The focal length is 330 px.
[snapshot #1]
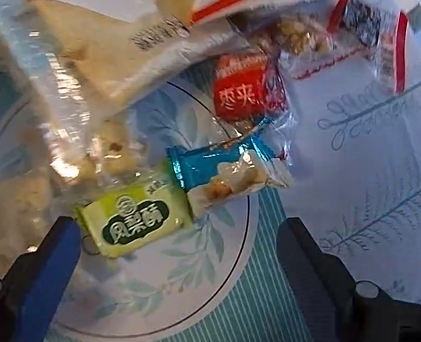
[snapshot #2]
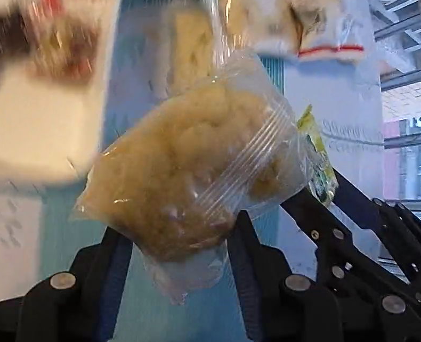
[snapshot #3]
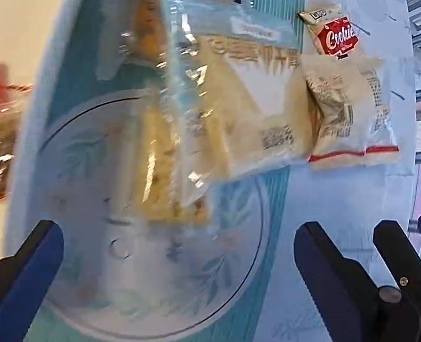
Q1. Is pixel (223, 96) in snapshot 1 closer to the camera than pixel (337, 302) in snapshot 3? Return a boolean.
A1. False

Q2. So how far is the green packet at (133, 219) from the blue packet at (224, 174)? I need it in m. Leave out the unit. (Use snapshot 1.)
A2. 0.062

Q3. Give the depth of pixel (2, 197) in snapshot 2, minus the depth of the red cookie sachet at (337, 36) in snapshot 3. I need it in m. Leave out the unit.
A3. -0.069

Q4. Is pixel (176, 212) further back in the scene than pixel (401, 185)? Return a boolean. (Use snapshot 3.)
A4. False

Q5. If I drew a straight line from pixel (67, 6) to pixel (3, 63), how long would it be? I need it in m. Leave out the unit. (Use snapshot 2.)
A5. 0.077

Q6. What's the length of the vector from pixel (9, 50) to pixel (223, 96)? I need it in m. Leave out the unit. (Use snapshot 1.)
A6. 0.134

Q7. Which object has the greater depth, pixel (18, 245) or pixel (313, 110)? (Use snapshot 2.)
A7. pixel (313, 110)

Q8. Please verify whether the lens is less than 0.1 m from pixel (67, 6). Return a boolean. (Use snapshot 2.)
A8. False

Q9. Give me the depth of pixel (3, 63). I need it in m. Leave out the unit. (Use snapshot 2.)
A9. 0.221

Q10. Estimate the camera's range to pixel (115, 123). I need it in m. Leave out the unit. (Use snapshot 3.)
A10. 0.234

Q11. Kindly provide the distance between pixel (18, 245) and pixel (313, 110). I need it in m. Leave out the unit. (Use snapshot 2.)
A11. 0.341

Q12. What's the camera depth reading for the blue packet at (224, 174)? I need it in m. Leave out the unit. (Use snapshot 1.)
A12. 0.195

